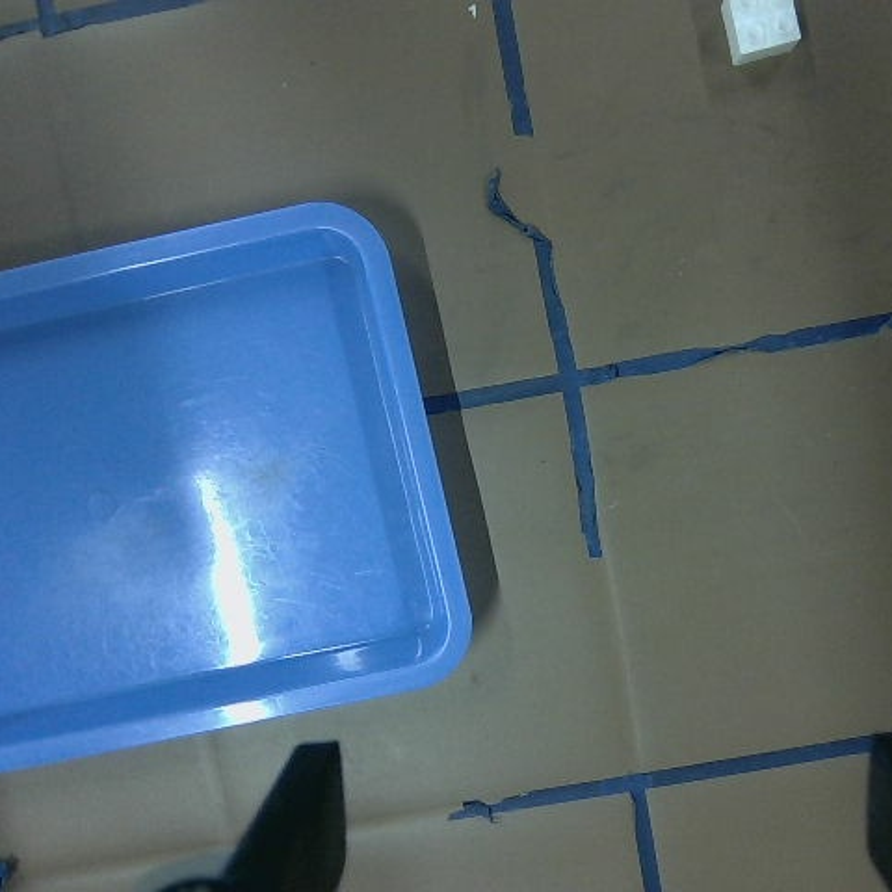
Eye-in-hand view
distance, fingertips to the blue tray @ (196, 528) (millimeters)	392
